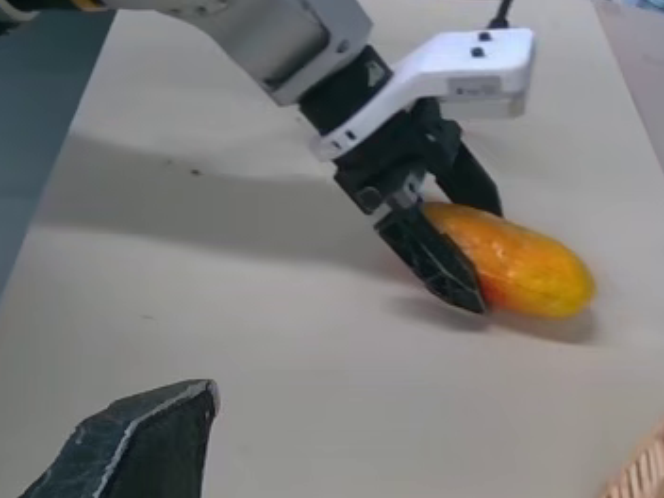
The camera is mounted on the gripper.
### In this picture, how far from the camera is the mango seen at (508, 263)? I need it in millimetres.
~379 millimetres

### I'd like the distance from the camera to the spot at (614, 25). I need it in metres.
~0.681 metres

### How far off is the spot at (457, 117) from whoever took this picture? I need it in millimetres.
~349 millimetres

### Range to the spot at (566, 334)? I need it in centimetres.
~39.2 centimetres

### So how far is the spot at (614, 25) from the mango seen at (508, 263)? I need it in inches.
~15.9 inches

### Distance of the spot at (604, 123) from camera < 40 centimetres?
no

